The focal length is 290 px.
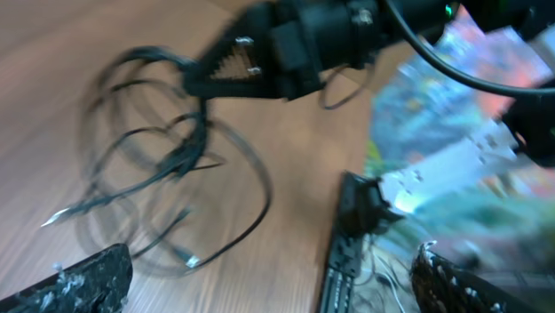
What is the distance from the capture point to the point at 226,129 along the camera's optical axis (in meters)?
0.659

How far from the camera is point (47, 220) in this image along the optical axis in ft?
1.427

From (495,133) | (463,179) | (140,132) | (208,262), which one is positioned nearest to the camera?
(495,133)

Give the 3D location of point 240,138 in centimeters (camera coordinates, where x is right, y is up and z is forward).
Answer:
(-8.5, 4.1, 65.9)

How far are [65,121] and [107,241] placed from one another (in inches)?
9.81

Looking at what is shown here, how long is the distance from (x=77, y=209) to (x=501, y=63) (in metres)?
1.108

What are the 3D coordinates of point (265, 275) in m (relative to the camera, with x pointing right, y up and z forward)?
(-0.021, -0.212, 0.514)

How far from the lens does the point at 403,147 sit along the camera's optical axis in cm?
116.5

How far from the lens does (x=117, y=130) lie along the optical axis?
0.561 m

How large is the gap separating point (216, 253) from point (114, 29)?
60.0 cm

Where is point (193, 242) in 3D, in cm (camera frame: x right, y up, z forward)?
(-14.6, -14.9, 49.8)

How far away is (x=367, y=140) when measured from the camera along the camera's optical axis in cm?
83.5

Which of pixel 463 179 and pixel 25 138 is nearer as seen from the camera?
pixel 463 179

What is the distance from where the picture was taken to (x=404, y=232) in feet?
5.195

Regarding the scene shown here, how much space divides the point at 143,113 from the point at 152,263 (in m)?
0.312

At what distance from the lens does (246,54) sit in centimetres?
19.9

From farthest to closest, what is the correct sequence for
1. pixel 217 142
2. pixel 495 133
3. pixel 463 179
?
pixel 217 142, pixel 463 179, pixel 495 133

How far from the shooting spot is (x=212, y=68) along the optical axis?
0.691 feet

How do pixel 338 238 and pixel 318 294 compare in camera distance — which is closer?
pixel 318 294

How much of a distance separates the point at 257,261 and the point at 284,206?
13.0 centimetres

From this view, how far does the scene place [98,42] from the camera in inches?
26.19

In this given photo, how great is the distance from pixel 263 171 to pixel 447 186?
13.87 inches

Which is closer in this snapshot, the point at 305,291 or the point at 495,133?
the point at 495,133
